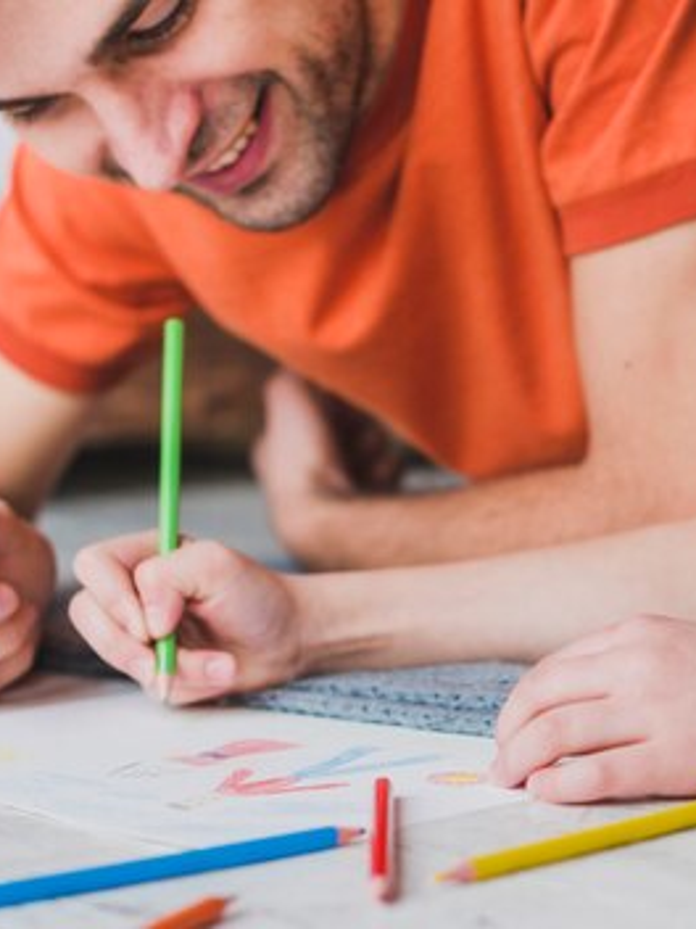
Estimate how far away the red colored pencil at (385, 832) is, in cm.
92.4
